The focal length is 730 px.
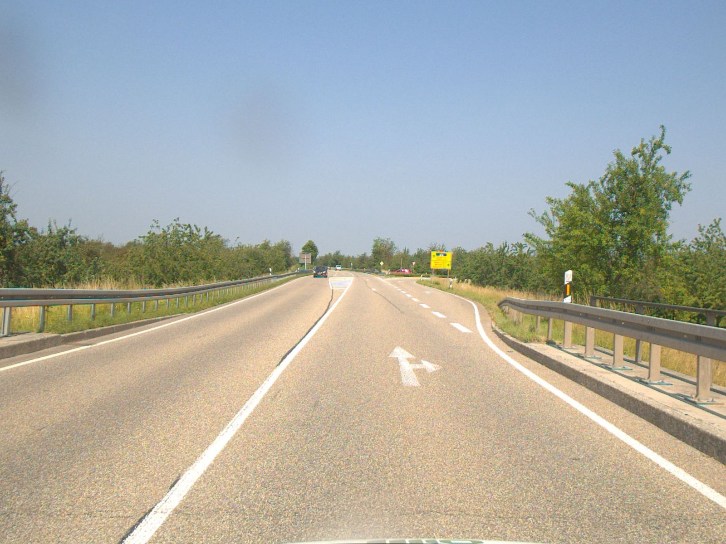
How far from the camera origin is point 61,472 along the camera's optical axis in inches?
214

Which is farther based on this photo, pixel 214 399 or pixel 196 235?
pixel 196 235

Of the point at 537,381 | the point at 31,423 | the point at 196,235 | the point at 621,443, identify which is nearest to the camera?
the point at 621,443

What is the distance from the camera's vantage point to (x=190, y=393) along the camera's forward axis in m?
8.46

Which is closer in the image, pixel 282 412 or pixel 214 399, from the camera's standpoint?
pixel 282 412

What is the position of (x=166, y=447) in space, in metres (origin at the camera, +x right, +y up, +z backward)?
(-1.63, -1.39, -6.17)

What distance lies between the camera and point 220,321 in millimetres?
19499

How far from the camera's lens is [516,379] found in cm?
1000

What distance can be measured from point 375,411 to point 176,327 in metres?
11.0

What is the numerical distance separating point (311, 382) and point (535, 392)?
9.25 ft

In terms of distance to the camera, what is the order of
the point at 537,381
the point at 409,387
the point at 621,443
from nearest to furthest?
the point at 621,443
the point at 409,387
the point at 537,381

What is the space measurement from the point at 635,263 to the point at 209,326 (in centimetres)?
1383

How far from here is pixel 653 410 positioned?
750 centimetres

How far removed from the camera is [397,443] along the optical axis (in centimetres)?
640

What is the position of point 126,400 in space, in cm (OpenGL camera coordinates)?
(-258, -133, -807)

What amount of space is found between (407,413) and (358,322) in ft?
38.6

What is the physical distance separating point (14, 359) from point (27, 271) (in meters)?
27.1

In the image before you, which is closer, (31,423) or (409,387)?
(31,423)

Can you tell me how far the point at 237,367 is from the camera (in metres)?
10.6

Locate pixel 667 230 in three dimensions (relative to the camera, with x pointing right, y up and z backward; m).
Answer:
(9.73, 1.24, -23.10)

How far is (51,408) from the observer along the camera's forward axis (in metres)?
7.50

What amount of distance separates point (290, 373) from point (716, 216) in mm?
42550

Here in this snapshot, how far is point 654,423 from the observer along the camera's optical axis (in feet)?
23.9
